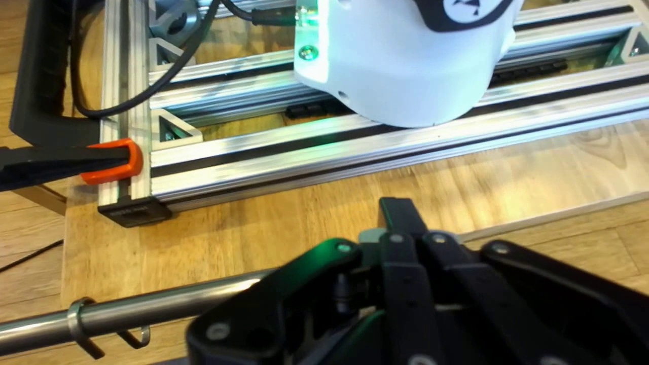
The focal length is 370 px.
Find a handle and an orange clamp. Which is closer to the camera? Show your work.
Handle: at (151, 299), depth ≈ 18.4 cm
Orange clamp: at (118, 161), depth ≈ 26.3 cm
Compare the depths: 18.4 < 26.3
Answer: handle
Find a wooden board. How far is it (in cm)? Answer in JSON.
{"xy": [243, 233], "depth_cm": 28.8}
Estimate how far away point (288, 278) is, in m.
0.104
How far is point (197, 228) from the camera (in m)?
0.290
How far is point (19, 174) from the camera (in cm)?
24.7
